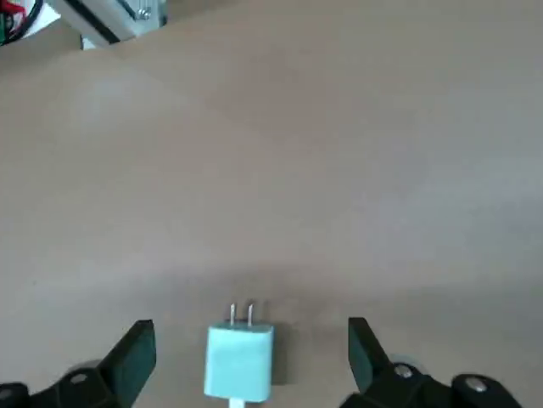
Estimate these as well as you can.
Prompt: Is the distance from the camera to the surface at (x=412, y=354) greater than the distance to the surface at (x=334, y=24)?
Response: No.

Prompt: What distance separates the surface at (x=64, y=269) from the camera? No need to be exact.
Response: 27 centimeters.

Prompt: What's the depth of the surface at (x=250, y=102) in this frame? No need to be exact.
Response: 26 centimeters.

Prompt: In the actual world, the surface at (x=250, y=102) is how far from the surface at (x=64, y=269)? No need to be exact.
Response: 20 centimeters.

Prompt: How far would I have to move to get from the surface at (x=394, y=116) to the surface at (x=42, y=344) in a straight line? No need to be exact.
Response: 33 centimeters.

Prompt: depth from camera for the surface at (x=42, y=344)
No need to be exact.
Response: 26 centimeters.

Prompt: Let me know the depth of the surface at (x=394, y=116). No need to be exact.
Response: 24 centimeters.

